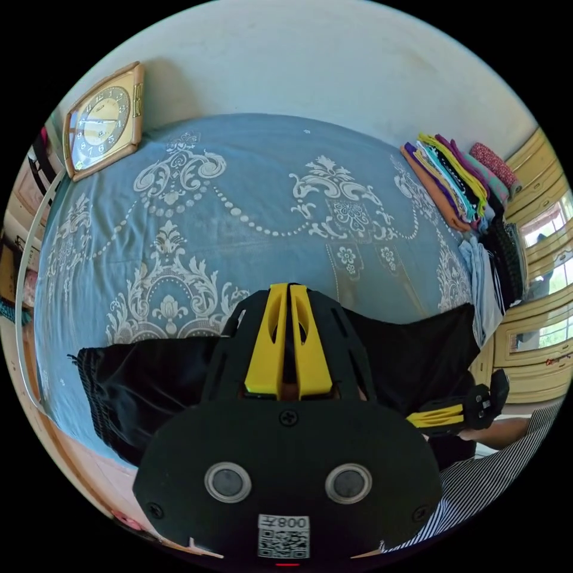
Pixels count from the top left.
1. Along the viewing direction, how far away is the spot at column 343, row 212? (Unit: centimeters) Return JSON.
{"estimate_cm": 46}
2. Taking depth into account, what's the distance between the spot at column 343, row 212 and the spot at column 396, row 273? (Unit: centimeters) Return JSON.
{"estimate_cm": 24}
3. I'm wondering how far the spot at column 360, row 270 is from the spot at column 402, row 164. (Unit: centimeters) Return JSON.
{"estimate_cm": 85}
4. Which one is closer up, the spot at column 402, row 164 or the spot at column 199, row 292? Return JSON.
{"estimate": "spot at column 199, row 292"}
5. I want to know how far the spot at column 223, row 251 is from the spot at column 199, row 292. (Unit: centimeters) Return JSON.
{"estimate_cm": 11}
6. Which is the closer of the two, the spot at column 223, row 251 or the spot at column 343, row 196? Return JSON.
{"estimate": "spot at column 223, row 251"}
